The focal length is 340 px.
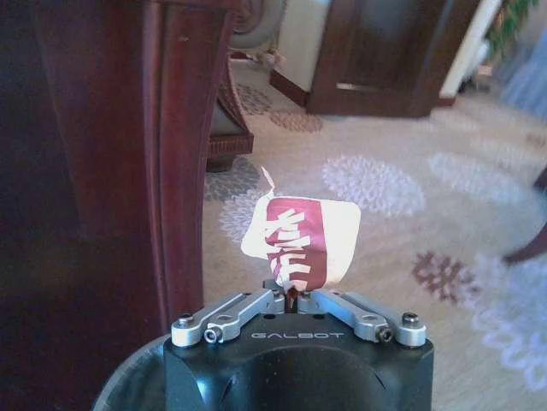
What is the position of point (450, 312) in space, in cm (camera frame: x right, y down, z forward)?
(49.2, 28.5, 90.7)

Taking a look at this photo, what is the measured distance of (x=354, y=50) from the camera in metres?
1.764

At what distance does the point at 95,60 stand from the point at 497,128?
248.0 cm

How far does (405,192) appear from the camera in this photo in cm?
137.6

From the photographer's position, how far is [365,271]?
983 mm

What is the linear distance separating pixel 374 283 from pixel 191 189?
2.277 ft

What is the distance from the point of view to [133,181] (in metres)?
0.769

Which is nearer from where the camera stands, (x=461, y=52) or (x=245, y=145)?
(x=245, y=145)

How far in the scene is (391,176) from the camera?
4.789ft

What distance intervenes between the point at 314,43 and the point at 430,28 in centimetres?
63.7

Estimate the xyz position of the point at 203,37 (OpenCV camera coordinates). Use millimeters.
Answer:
(-56, -142, 278)

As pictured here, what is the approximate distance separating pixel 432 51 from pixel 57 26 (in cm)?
192.4

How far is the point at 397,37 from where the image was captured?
178.3 centimetres

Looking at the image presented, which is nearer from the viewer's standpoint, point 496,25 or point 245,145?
point 245,145

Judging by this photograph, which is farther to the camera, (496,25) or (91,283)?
(496,25)

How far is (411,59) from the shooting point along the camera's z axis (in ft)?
6.181

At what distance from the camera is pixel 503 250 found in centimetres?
116.4

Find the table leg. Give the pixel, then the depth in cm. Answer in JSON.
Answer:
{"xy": [163, 154], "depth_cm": 38.0}
